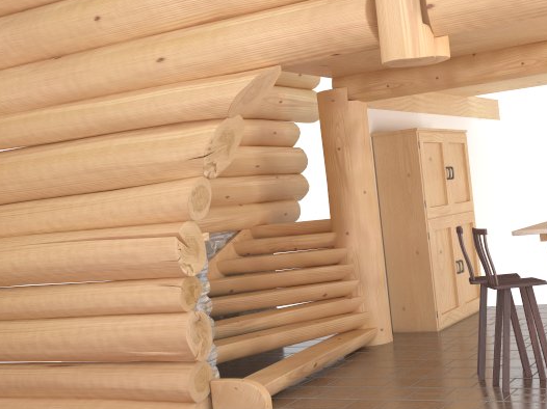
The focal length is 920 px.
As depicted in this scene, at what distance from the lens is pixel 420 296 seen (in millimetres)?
10894

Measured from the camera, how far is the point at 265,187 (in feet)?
36.6

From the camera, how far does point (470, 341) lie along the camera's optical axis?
390 inches

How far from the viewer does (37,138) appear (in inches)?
327

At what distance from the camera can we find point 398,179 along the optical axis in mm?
10950

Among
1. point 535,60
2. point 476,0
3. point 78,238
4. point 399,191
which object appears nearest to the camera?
point 476,0

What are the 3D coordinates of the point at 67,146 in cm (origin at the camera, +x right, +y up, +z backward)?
(-183, 51, -817)

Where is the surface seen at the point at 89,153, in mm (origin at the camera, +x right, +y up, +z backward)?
(-1586, 445, -7980)

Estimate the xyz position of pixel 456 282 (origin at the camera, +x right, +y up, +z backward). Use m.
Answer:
(2.28, -0.98, -11.49)

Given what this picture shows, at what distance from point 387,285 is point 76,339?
4.37 metres

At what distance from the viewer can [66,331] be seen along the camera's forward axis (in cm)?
812

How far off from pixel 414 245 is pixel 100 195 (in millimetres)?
4296

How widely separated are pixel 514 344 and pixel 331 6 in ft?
14.7

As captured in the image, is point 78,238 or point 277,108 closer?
point 78,238

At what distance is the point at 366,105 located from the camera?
34.6 feet

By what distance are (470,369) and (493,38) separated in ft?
10.2

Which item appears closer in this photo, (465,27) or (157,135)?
(465,27)

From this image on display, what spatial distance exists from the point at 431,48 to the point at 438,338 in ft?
15.4

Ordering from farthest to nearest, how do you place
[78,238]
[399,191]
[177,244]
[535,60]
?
[399,191]
[535,60]
[78,238]
[177,244]

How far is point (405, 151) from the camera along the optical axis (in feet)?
35.7

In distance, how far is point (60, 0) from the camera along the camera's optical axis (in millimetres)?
8194

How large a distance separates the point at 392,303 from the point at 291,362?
2790 millimetres
